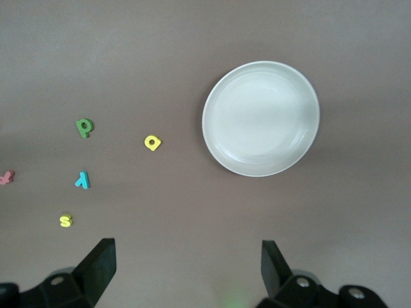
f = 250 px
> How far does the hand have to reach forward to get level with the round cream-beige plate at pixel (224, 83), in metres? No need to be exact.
Approx. 0.26 meters.
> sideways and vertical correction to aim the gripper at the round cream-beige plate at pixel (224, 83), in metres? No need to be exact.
0.04 meters right and 0.15 meters up to line up with the round cream-beige plate at pixel (224, 83).
